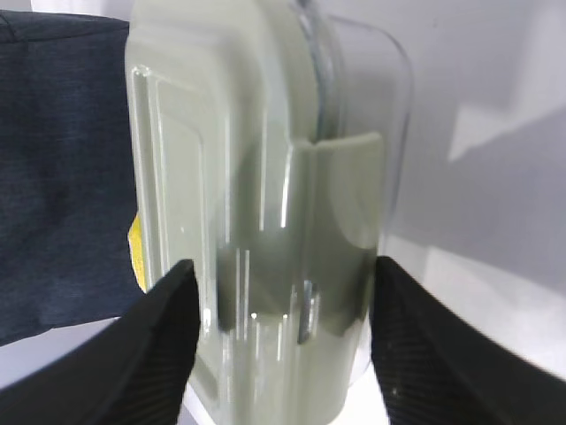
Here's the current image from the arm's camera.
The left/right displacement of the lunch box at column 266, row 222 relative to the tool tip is 0.3 cm to the left.
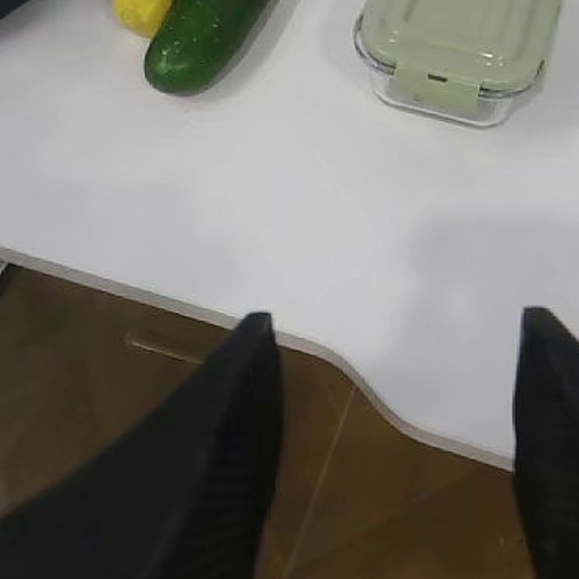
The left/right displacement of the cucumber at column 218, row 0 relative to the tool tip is 9.7 cm to the left.
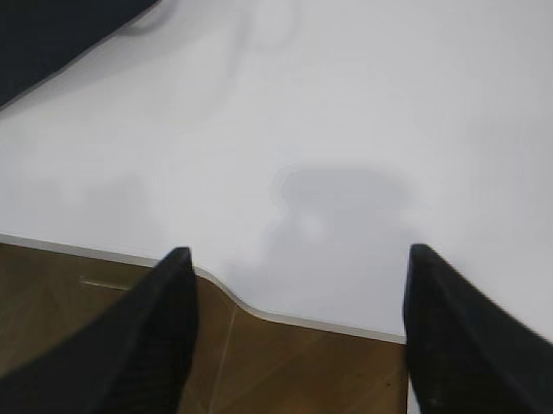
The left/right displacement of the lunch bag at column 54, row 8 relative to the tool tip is 19.0 cm to the left.
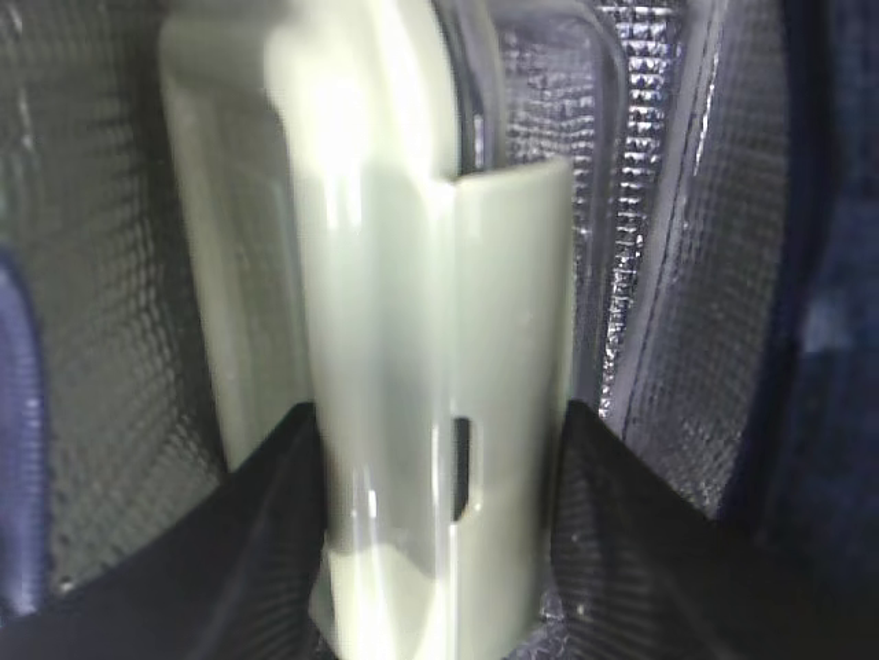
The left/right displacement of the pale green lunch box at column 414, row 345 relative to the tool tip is 0.3 cm to the left.
